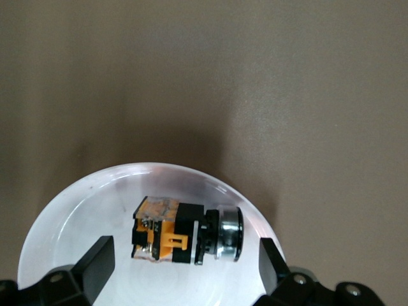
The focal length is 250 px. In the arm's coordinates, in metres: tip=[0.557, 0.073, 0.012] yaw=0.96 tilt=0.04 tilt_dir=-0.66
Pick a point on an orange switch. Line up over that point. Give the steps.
Orange switch: pixel (184, 232)
Spot straight below the gripper: (189, 243)
Error right in the image ~ -0.001 m
Error up in the image ~ 0.019 m
Image right, in the arm's axes = (cos(yaw), sin(yaw)) = (cos(0.96), sin(0.96)) = (0.574, 0.819)
Image up, in the arm's axes = (-sin(yaw), cos(yaw)) = (-0.819, 0.574)
Move = error right * image right + error up * image up = -0.001 * (0.574, 0.819) + 0.019 * (-0.819, 0.574) = (-0.016, 0.010) m
Goal = tip + move = (0.557, 0.073) + (-0.016, 0.010) = (0.541, 0.083) m
Length of the move = sqrt((-0.016)**2 + 0.010**2) = 0.019 m
Already lined up (within 0.02 m)? 0.019 < 0.02, so yes
